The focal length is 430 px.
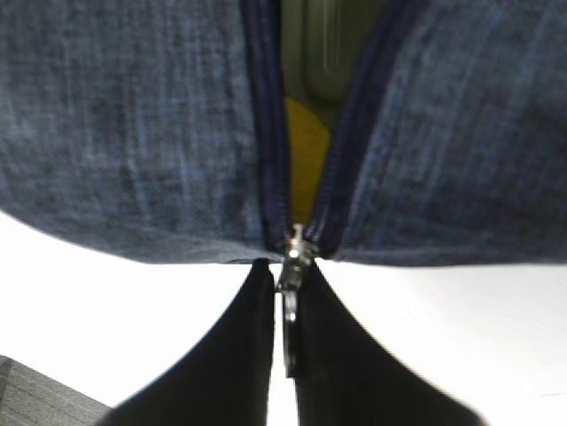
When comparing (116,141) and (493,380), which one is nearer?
(116,141)

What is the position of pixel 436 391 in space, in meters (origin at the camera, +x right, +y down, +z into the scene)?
(0.021, 0.027, 0.062)

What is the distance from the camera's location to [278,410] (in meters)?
0.255

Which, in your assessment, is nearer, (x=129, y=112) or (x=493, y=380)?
(x=129, y=112)

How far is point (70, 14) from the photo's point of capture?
0.215 ft

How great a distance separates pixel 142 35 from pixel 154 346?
0.245 m

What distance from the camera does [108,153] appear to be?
7.0 centimetres

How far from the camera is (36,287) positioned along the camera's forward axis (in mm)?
299

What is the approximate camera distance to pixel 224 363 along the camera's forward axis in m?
0.071

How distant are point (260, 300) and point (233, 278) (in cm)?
16.8

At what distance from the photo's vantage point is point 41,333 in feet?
0.983

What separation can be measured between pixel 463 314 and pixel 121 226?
0.195 meters

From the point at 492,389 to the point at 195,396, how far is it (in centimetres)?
21.0

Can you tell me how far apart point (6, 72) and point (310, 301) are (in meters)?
0.068

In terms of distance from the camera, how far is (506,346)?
0.219 meters

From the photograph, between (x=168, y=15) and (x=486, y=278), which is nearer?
(x=168, y=15)

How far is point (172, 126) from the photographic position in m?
0.072

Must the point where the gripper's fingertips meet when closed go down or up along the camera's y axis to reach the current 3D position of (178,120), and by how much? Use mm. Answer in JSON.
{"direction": "up", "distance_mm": 38}

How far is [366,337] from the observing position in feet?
0.263

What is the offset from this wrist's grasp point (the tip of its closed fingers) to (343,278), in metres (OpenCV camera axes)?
(0.033, 0.019, 0.119)

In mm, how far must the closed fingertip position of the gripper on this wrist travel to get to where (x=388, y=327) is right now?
135

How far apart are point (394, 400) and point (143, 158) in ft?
0.172

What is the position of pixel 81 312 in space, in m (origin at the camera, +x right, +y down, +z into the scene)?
(-0.135, 0.077, 0.289)

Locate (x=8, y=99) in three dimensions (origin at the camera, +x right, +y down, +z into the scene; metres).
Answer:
(-0.041, -0.014, 0.065)

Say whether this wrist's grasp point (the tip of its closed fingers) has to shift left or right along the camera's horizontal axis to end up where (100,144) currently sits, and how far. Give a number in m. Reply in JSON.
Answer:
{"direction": "left", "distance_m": 0.028}
